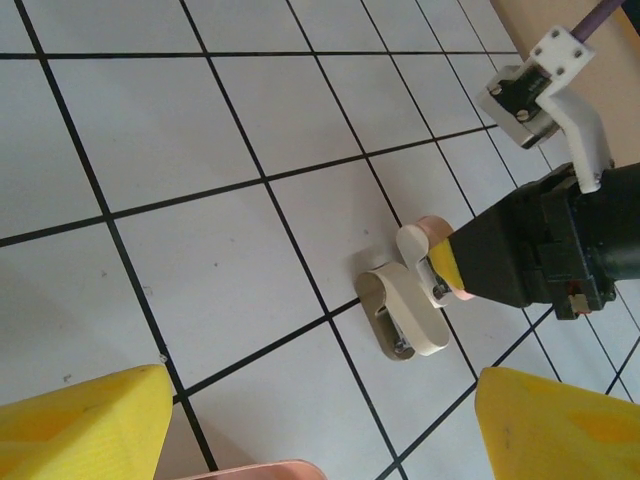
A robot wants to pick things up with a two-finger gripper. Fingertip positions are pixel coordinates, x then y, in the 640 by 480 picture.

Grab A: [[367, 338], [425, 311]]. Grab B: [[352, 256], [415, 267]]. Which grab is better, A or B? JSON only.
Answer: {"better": "A", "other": "slips"}

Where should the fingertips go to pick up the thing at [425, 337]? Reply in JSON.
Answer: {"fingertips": [[383, 257], [397, 372]]}

